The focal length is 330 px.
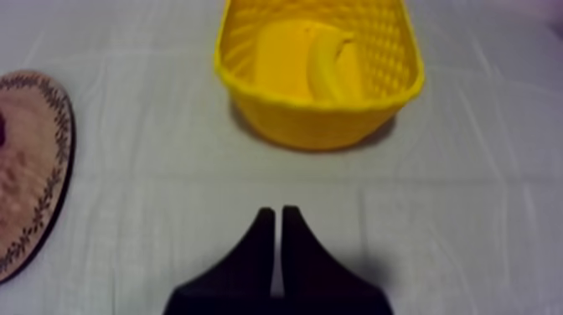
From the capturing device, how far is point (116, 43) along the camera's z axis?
371 millimetres

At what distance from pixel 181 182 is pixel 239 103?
0.325 ft

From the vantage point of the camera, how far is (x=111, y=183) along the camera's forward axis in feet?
0.96

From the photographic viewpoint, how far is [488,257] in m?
0.29

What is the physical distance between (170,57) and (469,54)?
41.6cm

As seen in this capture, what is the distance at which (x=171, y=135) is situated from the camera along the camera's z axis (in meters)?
0.32

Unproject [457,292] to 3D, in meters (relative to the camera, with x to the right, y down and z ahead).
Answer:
(0.167, 0.134, 0.275)

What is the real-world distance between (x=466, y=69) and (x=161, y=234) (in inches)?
17.09

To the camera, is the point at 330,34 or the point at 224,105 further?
the point at 330,34

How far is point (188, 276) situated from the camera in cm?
26.6

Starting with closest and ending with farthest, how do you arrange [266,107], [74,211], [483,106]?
[266,107]
[74,211]
[483,106]

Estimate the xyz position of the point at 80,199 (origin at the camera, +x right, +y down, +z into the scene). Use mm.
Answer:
(-216, 42, 283)

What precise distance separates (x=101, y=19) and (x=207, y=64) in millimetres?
205

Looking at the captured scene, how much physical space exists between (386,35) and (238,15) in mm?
160

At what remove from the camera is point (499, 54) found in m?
0.43

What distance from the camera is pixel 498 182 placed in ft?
1.08

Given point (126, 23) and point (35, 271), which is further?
point (126, 23)

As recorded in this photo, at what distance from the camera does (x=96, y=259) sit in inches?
10.29

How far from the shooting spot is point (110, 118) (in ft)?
1.06

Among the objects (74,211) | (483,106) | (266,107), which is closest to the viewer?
(266,107)

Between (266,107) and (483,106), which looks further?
(483,106)

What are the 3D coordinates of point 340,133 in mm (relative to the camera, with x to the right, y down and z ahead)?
(43, -21, 277)

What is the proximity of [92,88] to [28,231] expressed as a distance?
18.7cm
